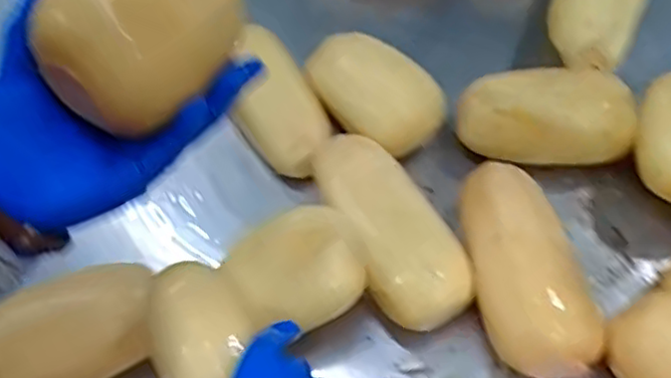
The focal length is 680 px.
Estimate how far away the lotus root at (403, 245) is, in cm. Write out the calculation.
Opposite edges: (341, 134), (438, 327)
True span ≈ 16.8 cm
Span in pixels = √((438 - 341)² + (327 - 134)²) = 216 px
Distance = focal length · true span / span in pixels = 680 · 16.8 / 216 = 52.9 cm
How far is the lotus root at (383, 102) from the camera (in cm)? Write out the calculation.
Opposite edges: (319, 45), (431, 137)
True span ≈ 12.3 cm
Span in pixels = √((431 - 319)² + (137 - 45)²) = 145 px
Distance = focal length · true span / span in pixels = 680 · 12.3 / 145 = 57.7 cm
